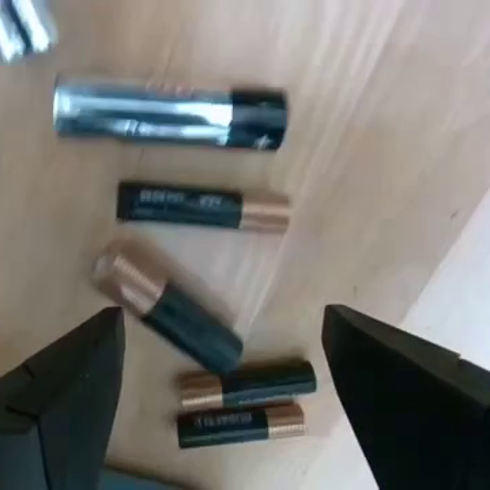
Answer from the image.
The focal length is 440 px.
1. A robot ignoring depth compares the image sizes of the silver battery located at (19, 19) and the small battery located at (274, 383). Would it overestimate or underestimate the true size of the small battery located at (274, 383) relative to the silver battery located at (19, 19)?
underestimate
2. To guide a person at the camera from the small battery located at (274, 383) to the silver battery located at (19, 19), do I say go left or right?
left
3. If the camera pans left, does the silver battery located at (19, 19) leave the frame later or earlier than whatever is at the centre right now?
later
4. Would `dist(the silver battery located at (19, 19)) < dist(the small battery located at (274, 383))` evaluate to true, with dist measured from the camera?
yes
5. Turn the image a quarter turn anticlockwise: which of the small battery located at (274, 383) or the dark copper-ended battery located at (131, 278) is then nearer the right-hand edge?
the small battery
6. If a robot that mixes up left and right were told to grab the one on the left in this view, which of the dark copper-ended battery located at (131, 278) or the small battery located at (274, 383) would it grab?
the small battery
